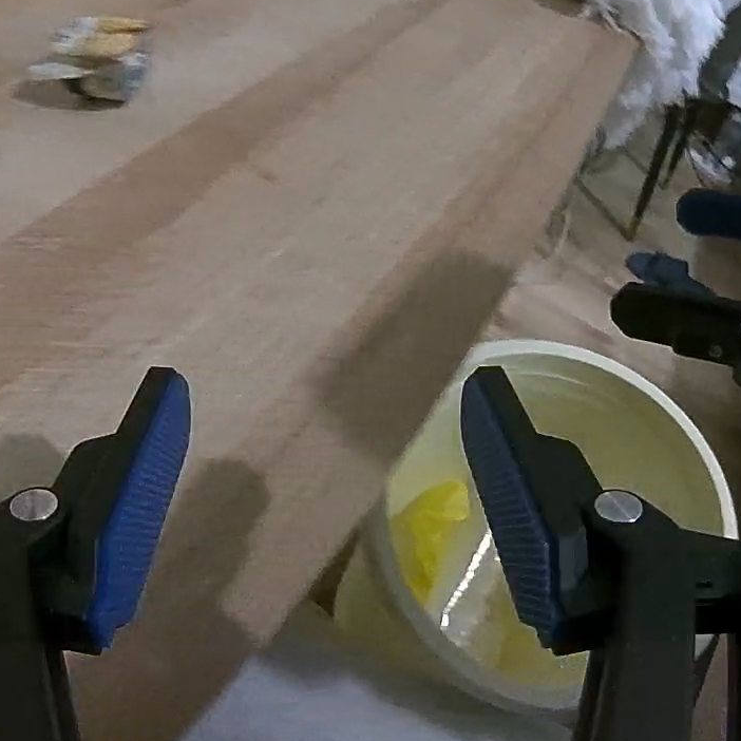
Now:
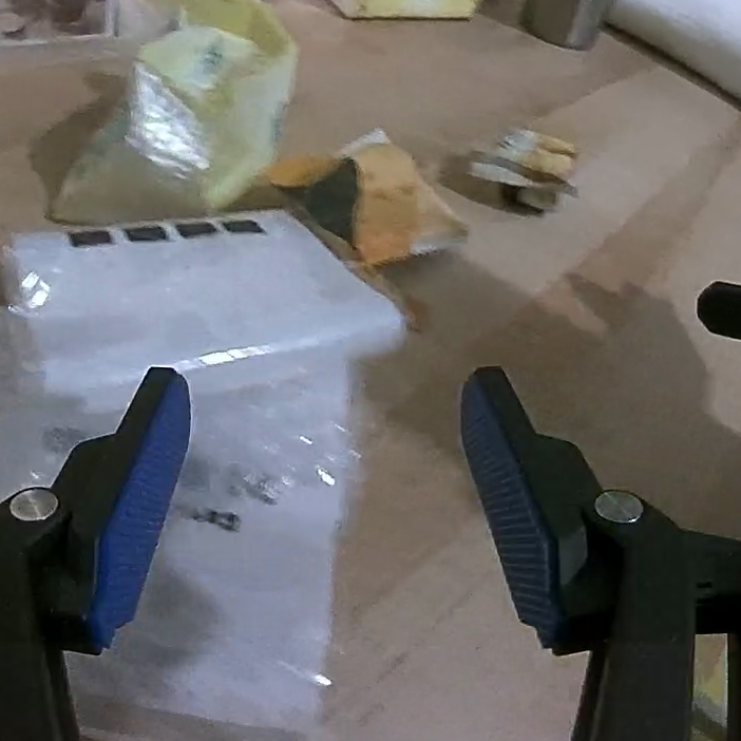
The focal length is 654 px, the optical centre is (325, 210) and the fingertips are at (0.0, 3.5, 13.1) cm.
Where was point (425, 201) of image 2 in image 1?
out of view
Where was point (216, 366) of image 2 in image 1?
out of view
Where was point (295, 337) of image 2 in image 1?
out of view
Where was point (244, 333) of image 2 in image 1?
out of view
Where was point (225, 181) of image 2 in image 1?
out of view
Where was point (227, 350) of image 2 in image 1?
out of view
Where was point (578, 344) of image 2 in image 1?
[112, 240]
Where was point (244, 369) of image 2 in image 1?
out of view
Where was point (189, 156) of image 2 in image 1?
out of view
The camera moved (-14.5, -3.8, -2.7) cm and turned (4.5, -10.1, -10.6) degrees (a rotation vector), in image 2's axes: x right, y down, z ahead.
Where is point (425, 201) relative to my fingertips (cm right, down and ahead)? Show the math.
Match in image 1: out of view, so can't triangulate
Depth by eye ≈ 25.8 cm
Right of the camera = (x - centre x) × depth / focal length = (425 - 325) × 25.8 / 654 = 3.9 cm
Down from the camera = (y - centre y) × depth / focal length = (201 - 210) × 25.8 / 654 = -0.4 cm
Offset = (right, down, depth) - fingertips = (3.9, -0.4, 25.8) - (0.0, 3.5, 13.1) = (3.9, -3.9, 12.7) cm
Between the fingers? no
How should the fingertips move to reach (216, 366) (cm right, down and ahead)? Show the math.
Match in image 1: out of view, so can't triangulate
Depth by eye ≈ 17.3 cm
Right of the camera ≈ -3.0 cm
Down from the camera ≈ 4.3 cm
Offset = (right, down, depth) - fingertips = (-3.0, 4.3, 17.3) - (0.0, 3.5, 13.1) = (-3.0, 0.8, 4.2) cm
Between the fingers? no
